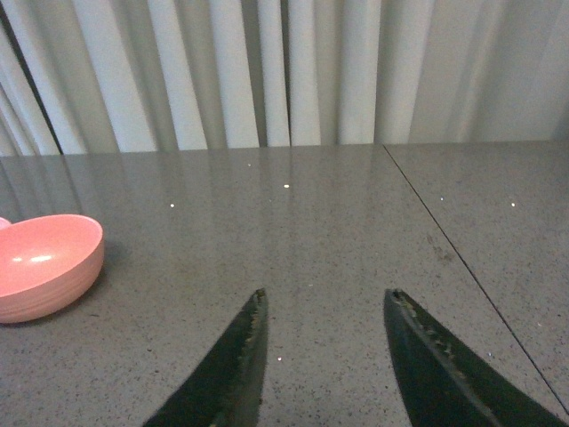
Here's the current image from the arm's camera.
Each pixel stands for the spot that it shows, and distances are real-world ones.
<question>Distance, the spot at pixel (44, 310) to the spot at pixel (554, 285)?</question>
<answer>47.6 centimeters</answer>
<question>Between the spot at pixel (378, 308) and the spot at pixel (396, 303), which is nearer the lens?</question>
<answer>the spot at pixel (396, 303)</answer>
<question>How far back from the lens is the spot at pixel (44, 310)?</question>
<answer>30.2 centimeters</answer>
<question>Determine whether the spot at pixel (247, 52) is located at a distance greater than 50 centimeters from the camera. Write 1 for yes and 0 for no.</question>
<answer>1</answer>
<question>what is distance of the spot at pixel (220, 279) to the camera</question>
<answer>36.9 centimeters</answer>
